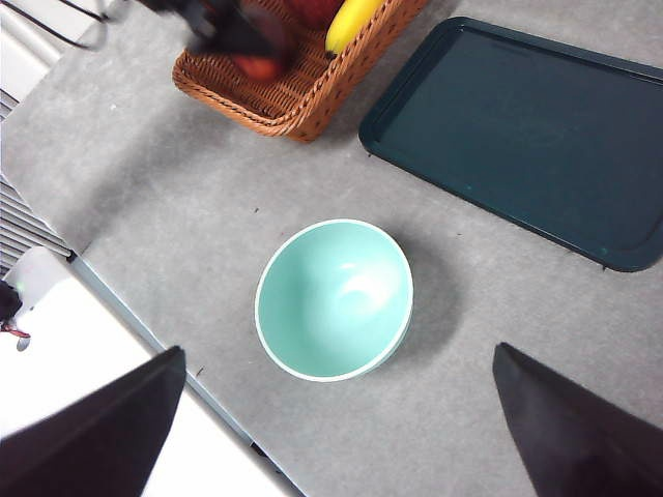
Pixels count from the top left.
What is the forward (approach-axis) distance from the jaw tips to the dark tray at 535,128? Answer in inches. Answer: 11.3 inches
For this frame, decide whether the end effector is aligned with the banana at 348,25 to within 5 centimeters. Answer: no
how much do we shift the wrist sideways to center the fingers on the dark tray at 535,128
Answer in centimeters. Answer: 15.9 centimeters right
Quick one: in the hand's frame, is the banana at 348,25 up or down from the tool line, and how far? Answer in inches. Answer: 4.2 inches up
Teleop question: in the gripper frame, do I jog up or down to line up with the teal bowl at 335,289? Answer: down
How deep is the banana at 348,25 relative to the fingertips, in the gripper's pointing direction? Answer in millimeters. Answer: 381 millimeters
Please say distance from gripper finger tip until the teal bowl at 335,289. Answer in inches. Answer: 10.5 inches
